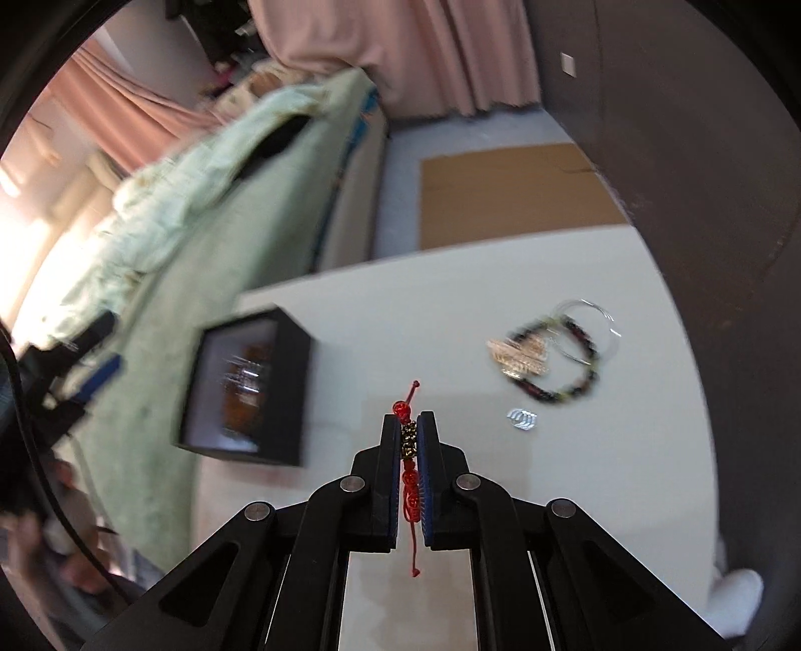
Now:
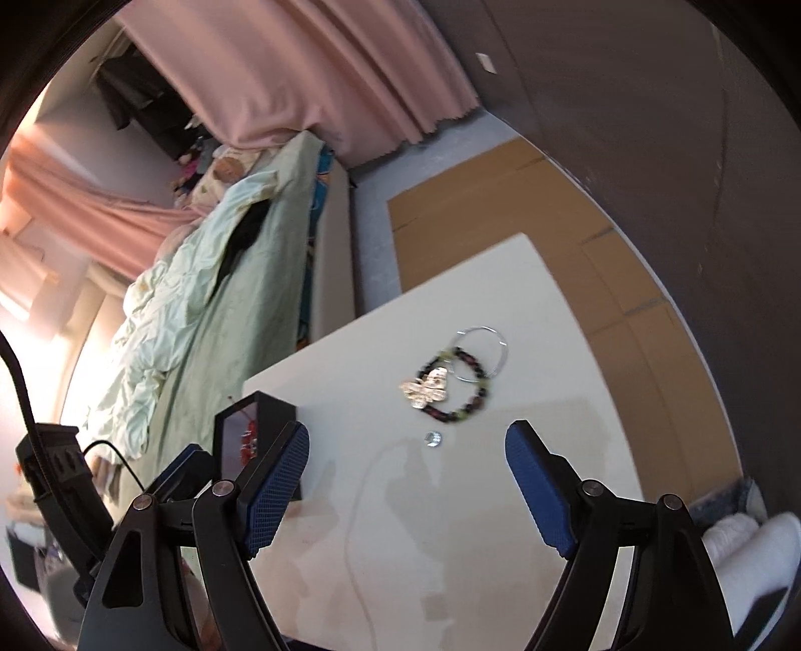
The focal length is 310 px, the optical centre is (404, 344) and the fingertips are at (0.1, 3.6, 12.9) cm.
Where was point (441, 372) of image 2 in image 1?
[543, 342]
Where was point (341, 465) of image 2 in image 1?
[362, 431]
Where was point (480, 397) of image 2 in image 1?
[589, 382]
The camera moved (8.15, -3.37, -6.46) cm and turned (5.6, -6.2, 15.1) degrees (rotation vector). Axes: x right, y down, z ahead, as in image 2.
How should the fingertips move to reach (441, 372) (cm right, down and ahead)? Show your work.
Same point in image 1: (543, 342)
Lens distortion: small
With the camera's turn undone = (543, 342) rotated by (-5.6, 6.2, -15.1) degrees = (583, 330)
Parallax in x = 583 - 441 = 142 px
Pixels from centre = 583 - 404 = 179 px
Depth = (focal length × move right - pixels from centre × move ahead) / parallax = (310 × 8.15 - 179 × (-6.46)) / 142 = (2526.5 - (-1156.34)) / 142 = 3682.84 / 142 = 25.9 cm
Right of the camera = (x - centre x) × depth / focal length = (441 - 404) × 25.9 / 310 = 3.1 cm
Down from the camera = (y - centre y) × depth / focal length = (372 - 344) × 25.9 / 310 = 2.3 cm
From the fingertips = (right, down, depth) - fingertips = (3.1, 2.3, 25.9) - (0.1, 3.6, 12.9) = (3.0, -1.3, 13.0) cm
If I closed now, would that point be between the fingertips? no
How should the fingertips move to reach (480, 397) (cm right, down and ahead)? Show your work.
Same point in image 1: (589, 382)
Lens distortion: too large to triangulate
Depth ≈ 23.3 cm
Right of the camera ≈ 5.9 cm
Down from the camera ≈ 4.1 cm
From the fingertips = (right, down, depth) - fingertips = (5.9, 4.1, 23.3) - (0.1, 3.6, 12.9) = (5.8, 0.5, 10.4) cm
If I closed now, would that point be between the fingertips? no
